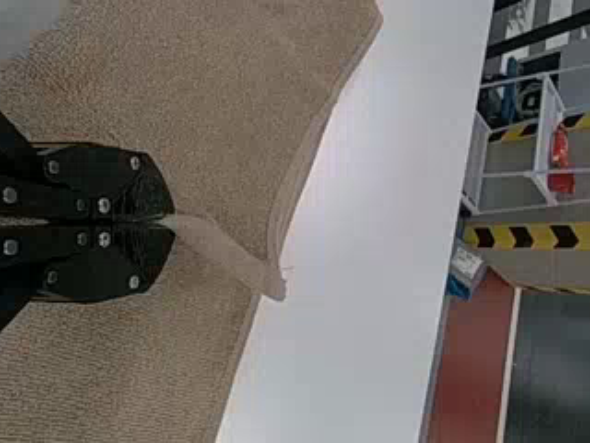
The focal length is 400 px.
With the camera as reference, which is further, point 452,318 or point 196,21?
point 452,318

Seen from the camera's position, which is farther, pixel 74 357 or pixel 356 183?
pixel 356 183

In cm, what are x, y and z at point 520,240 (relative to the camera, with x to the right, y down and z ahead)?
(114.7, 9.8, 198.6)

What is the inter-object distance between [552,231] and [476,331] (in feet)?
2.45

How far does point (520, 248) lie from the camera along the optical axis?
2014mm

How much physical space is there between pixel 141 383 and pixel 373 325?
0.722 ft

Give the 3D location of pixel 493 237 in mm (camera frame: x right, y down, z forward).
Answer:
(1058, 83, 2094)

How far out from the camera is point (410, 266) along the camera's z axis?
428 mm

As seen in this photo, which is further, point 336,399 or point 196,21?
point 336,399

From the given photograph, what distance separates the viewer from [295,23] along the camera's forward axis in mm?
322

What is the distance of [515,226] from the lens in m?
2.00

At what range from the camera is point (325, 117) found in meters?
0.34

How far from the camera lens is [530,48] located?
2725 mm

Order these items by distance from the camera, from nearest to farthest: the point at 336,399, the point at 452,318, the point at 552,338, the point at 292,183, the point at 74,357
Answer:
the point at 74,357 → the point at 292,183 → the point at 336,399 → the point at 452,318 → the point at 552,338

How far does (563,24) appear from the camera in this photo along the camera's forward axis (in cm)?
174.3

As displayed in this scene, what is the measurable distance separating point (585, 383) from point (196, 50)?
4.80 metres

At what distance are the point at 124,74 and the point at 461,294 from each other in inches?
80.54

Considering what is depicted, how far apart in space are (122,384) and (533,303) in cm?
334.6

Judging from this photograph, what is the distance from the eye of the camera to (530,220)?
1961mm

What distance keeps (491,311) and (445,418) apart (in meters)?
0.76

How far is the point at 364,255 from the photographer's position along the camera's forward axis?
14.90 inches

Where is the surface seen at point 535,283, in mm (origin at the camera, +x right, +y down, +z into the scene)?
(1486, 381, 2409)

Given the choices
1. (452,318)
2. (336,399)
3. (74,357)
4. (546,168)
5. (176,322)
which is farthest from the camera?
(452,318)
